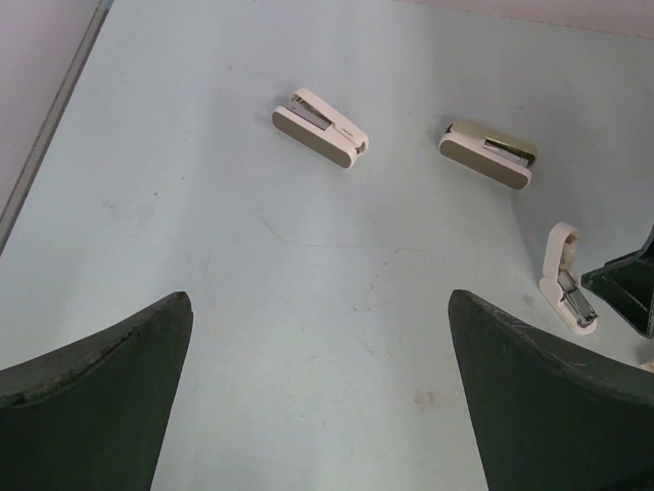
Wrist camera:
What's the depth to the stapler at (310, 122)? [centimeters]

47.1 centimeters.

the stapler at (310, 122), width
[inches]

1.9 inches.

